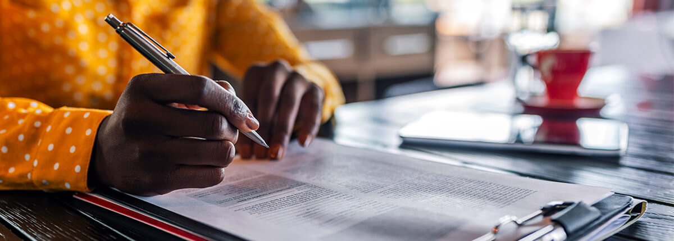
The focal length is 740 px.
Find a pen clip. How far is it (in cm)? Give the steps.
Position in the image: (152, 40)
Opposite edges: (127, 23), (174, 58)
Span in pixels = √((174 − 127)² + (58 − 23)²) = 59 px
Physical span ≈ 4.0 cm
Depth = focal length × physical span / span in pixels = 740 × 4.0 / 59 = 50.2 cm
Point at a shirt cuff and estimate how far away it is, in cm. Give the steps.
Position in the image: (67, 149)
Opposite edges: (49, 189), (85, 108)
Span in pixels = √((85 − 49)² + (189 − 108)²) = 89 px
Physical span ≈ 6.3 cm
Depth = focal length × physical span / span in pixels = 740 × 6.3 / 89 = 52.4 cm
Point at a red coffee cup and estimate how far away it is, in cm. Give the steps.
Position in the image: (562, 71)
Opposite edges: (549, 99), (572, 50)
Span in pixels = √((572 − 549)² + (99 − 50)²) = 54 px
Physical span ≈ 6.2 cm
Depth = focal length × physical span / span in pixels = 740 × 6.2 / 54 = 85.0 cm
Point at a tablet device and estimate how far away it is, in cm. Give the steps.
Position in the image: (519, 133)
Opposite edges: (401, 129), (626, 137)
Span in pixels = √((626 − 401)² + (137 − 129)²) = 225 px
Physical span ≈ 22.1 cm
Depth = focal length × physical span / span in pixels = 740 × 22.1 / 225 = 72.7 cm
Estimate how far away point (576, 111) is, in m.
0.81
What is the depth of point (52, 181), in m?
0.53
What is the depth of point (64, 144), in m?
0.54
